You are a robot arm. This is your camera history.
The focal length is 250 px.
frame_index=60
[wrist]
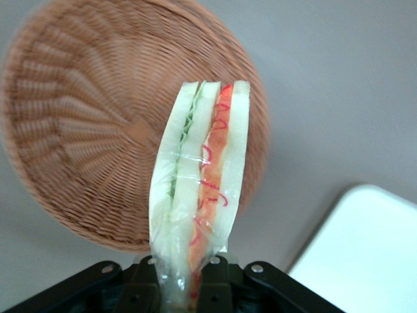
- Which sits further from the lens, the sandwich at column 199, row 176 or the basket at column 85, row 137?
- The basket.
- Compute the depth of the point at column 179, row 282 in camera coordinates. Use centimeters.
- Approx. 11.4 cm.
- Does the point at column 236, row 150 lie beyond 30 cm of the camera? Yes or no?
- No.
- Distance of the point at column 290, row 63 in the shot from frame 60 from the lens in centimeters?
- Approx. 29.0 cm.
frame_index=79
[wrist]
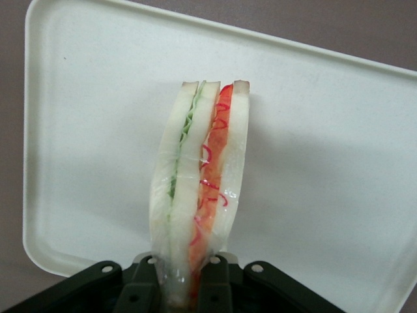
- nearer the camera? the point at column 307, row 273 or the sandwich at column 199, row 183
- The sandwich at column 199, row 183.
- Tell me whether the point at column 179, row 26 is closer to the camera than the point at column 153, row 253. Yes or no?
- No.
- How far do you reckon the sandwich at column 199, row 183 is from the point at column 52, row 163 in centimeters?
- Approx. 17.4 cm.
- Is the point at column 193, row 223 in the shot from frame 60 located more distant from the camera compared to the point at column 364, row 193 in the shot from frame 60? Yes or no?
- No.
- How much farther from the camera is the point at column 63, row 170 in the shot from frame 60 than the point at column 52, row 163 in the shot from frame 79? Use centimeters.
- 8.5 cm.
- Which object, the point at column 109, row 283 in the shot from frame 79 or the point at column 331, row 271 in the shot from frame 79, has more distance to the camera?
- The point at column 331, row 271 in the shot from frame 79.
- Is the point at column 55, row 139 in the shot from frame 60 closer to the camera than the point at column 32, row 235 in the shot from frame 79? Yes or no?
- No.
